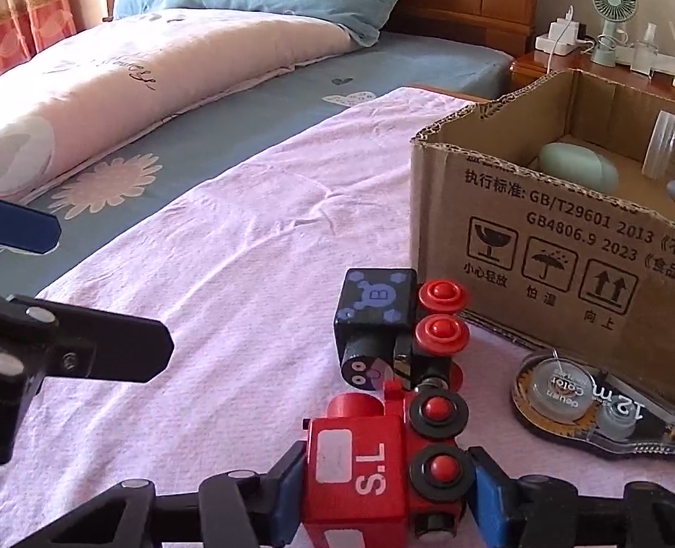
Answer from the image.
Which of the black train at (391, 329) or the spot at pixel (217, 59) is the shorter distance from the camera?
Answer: black train at (391, 329)
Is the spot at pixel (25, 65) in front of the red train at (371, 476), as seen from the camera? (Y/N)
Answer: N
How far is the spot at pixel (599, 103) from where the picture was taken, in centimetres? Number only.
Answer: 33.2
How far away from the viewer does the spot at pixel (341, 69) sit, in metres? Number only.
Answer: 0.845
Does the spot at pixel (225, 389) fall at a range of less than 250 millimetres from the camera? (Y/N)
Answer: Y
